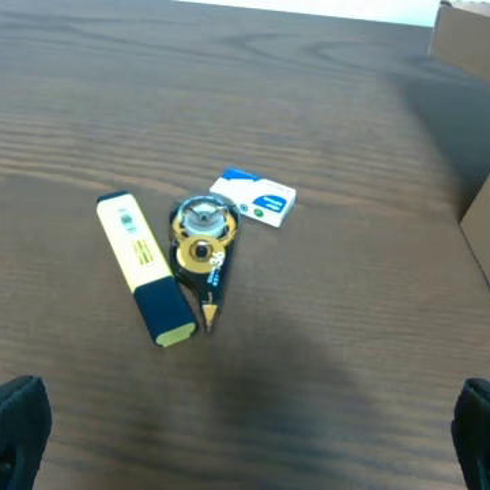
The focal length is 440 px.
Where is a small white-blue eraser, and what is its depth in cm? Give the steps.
Pixel: (252, 198)
Edge pixels: (215, 182), (289, 210)
Span in the image = √((289 - 215)² + (210 - 182)²) = 79 px
Actual span ≈ 5.5 cm
Depth = focal length × actual span / span in the image = 440 × 5.5 / 79 = 30.6 cm
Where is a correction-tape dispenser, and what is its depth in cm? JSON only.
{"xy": [202, 238], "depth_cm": 27.3}
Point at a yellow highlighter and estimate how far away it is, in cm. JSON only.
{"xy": [143, 266], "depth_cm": 25.4}
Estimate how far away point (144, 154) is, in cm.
34.4
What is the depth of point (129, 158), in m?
0.340
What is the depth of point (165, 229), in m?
0.294
